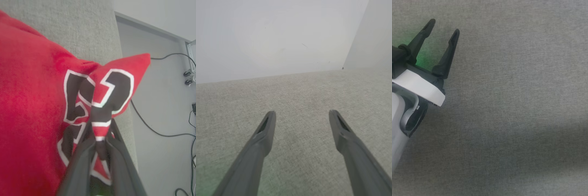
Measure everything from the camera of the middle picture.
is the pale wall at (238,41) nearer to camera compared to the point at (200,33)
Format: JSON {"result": false}
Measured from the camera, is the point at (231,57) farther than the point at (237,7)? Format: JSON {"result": true}
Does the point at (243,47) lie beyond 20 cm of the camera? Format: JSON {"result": true}
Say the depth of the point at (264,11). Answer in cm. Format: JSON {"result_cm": 31.8}
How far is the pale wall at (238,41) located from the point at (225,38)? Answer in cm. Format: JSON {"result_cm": 3.0}
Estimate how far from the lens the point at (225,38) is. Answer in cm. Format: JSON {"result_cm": 31.1}
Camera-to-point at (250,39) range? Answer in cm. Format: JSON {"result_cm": 33.8}
